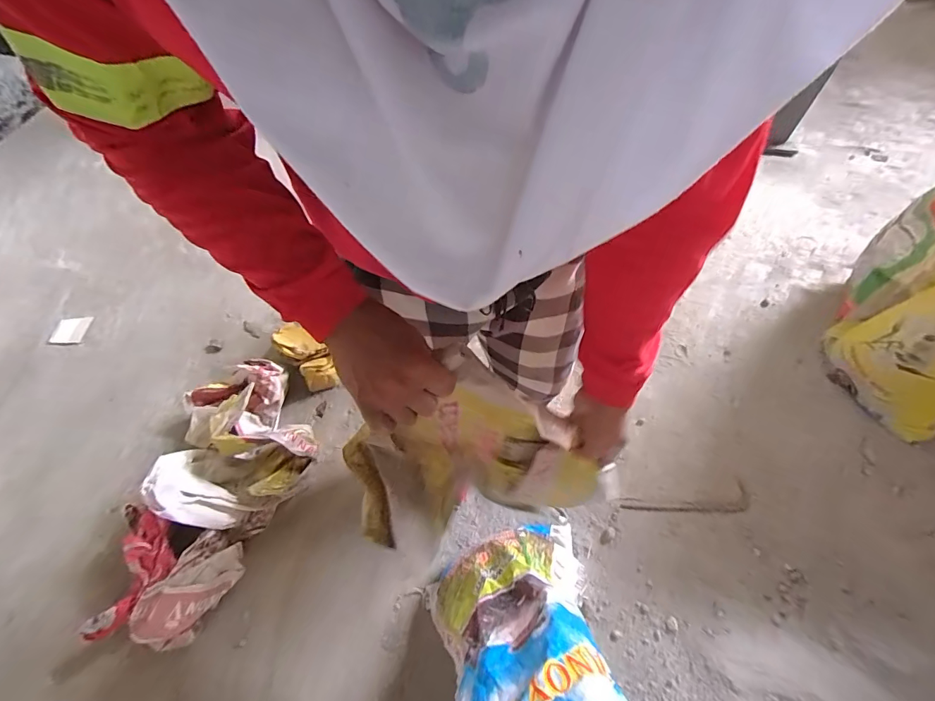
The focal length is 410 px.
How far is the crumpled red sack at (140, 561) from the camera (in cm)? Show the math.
Edge pixels: (144, 506), (93, 641)
Physical span: about 33.3 cm
Span in the image = sqrt((144 - 93)^2 + (641 - 506)^2) = 144 px
Depth = focal length * physical span / span in the image = 410 * 33.3 / 144 = 94.8 cm
